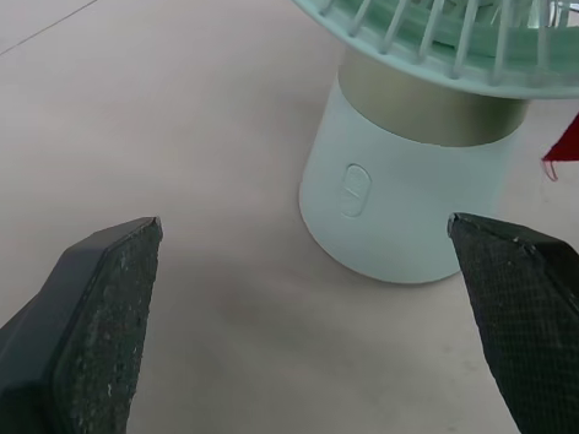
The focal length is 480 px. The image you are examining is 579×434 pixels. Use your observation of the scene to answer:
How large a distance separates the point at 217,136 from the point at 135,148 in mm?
38

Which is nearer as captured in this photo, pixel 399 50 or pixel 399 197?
pixel 399 50

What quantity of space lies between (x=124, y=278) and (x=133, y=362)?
1.5cm

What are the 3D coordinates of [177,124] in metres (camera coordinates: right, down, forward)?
(-0.055, -0.045, 0.233)

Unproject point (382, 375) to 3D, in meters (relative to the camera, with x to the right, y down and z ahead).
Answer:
(0.030, 0.051, 0.157)

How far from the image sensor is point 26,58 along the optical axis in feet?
0.860

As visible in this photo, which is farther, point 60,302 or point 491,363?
point 491,363

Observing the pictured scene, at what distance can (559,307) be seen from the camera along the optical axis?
6.7 cm

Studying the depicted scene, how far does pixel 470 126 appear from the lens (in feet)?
0.458

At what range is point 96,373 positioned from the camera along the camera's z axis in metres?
0.066

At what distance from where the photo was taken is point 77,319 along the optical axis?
0.062 meters

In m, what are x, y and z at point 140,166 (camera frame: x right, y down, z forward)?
(-0.066, -0.023, 0.212)

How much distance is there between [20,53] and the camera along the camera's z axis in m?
0.264

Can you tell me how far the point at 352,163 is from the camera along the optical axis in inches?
6.36

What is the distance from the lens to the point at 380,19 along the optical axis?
0.365ft

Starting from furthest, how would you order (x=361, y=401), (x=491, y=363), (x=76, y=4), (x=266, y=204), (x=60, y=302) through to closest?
(x=76, y=4) → (x=266, y=204) → (x=361, y=401) → (x=491, y=363) → (x=60, y=302)

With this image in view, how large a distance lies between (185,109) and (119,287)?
18.0 centimetres

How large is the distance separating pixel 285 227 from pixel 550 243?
0.423 feet

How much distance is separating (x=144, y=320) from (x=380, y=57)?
0.250 feet

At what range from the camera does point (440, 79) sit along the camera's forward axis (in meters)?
0.107

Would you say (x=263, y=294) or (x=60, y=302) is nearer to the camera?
(x=60, y=302)

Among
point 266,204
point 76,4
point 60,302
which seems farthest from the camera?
point 76,4

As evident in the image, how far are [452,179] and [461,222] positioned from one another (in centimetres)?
5.5
